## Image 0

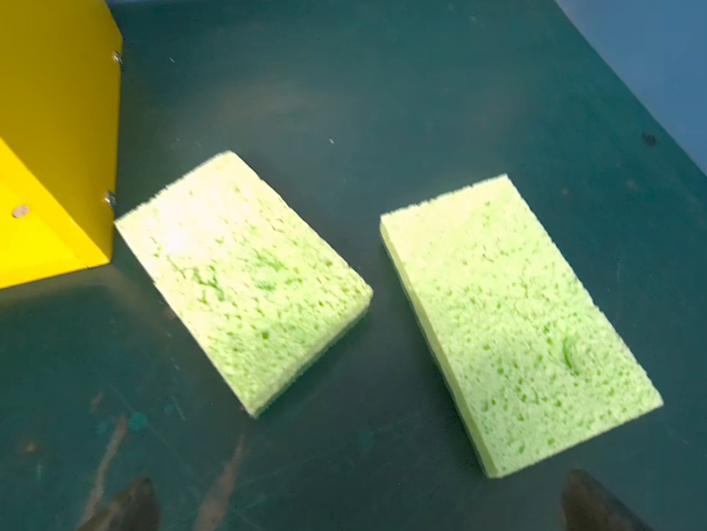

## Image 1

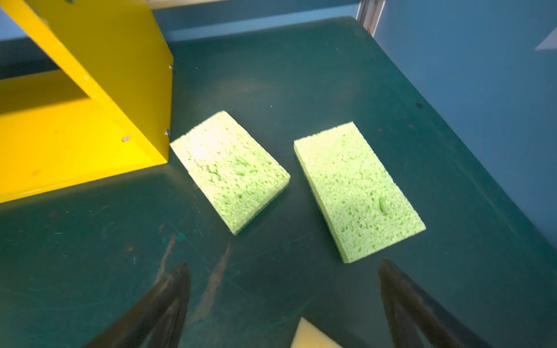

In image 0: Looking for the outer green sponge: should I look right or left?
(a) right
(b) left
(a)
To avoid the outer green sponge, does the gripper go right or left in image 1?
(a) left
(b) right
(a)
